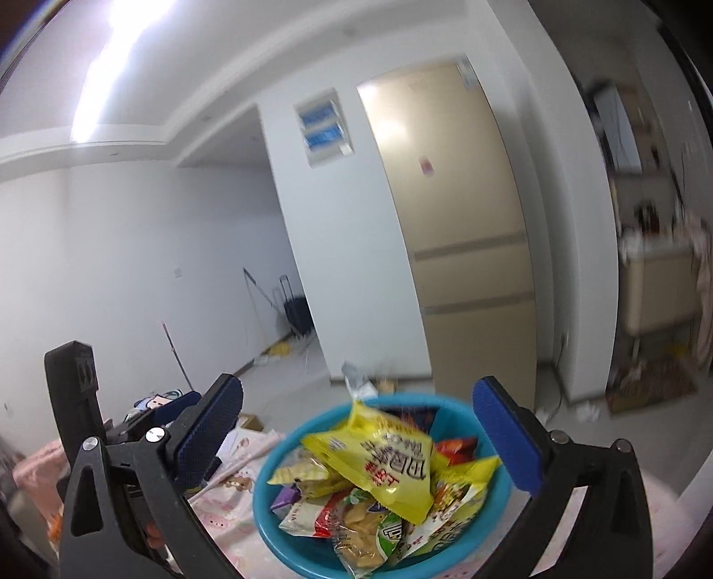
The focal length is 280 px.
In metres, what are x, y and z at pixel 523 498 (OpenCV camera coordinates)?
(0.233, 0.280, 0.247)

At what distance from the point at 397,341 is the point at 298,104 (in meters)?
1.812

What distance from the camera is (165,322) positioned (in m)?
2.051

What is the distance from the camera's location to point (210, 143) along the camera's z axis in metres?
2.044

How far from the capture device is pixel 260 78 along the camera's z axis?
4.630 feet

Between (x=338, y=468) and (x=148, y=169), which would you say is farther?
(x=148, y=169)

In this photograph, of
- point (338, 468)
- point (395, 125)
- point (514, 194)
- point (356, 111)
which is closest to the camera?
point (338, 468)

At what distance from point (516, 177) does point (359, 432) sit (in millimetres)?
1567

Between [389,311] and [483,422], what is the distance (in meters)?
1.702

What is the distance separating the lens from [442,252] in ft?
3.478

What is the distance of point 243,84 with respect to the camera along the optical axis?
141.6 centimetres

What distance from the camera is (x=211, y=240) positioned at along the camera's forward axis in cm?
259.9

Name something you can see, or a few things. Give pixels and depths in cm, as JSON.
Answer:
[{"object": "yellow packet", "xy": [383, 463], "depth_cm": 20.7}, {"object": "pink patterned cloth", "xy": [232, 503], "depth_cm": 33.9}]

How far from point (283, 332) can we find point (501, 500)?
11.363 feet

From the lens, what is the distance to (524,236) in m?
0.903

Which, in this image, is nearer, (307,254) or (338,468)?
(338,468)

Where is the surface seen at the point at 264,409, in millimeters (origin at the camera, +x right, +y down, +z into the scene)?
(-732, 902, 1983)

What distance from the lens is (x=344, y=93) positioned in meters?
1.419
